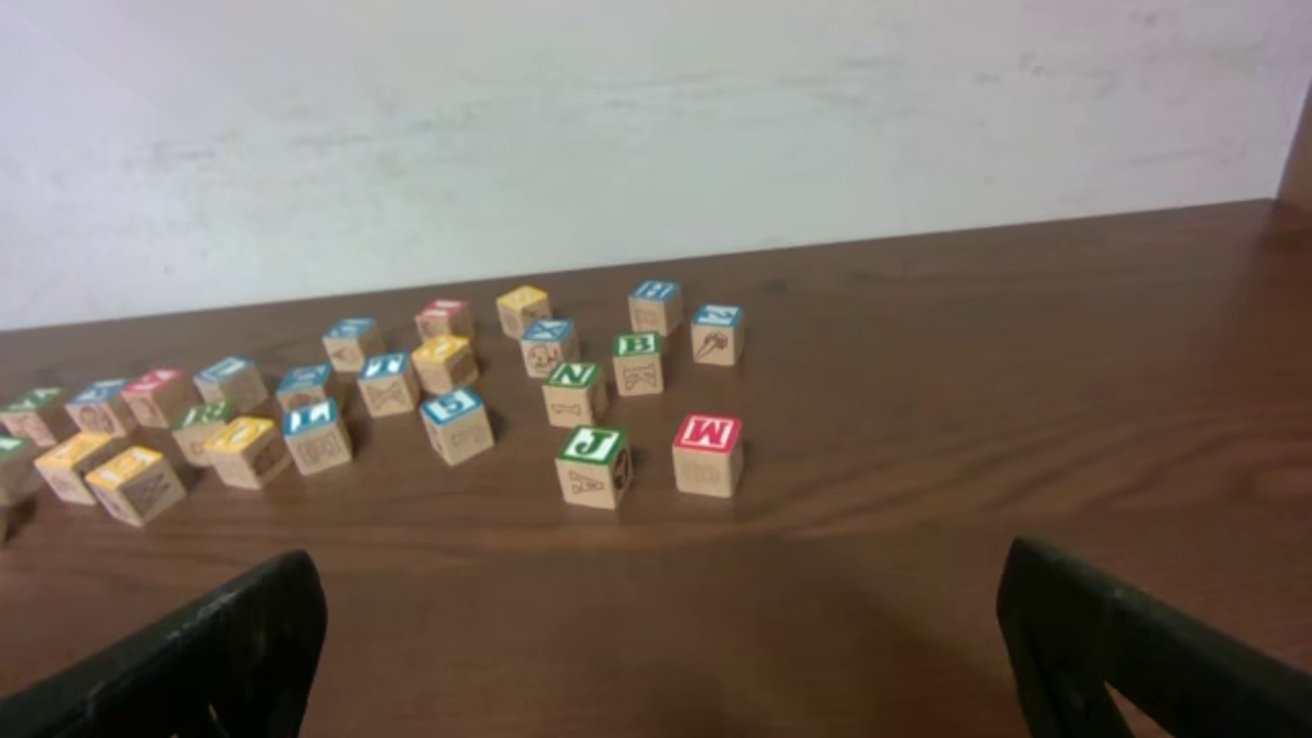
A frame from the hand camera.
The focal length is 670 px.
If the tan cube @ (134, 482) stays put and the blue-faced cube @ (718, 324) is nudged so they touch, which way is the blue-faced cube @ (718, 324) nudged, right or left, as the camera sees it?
Left.
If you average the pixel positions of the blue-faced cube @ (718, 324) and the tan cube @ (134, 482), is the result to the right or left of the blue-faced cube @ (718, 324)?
Left.
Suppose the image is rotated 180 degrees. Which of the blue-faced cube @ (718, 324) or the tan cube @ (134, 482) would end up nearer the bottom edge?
The blue-faced cube.
